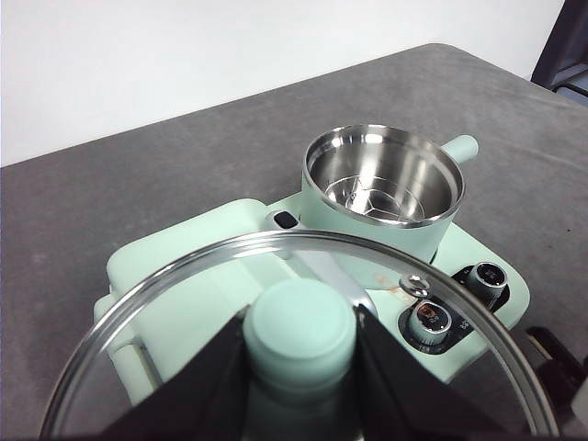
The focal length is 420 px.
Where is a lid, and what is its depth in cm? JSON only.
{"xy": [439, 330], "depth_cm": 35.4}
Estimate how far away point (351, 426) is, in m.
0.109
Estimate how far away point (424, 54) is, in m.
0.963
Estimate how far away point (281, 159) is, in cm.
64.2
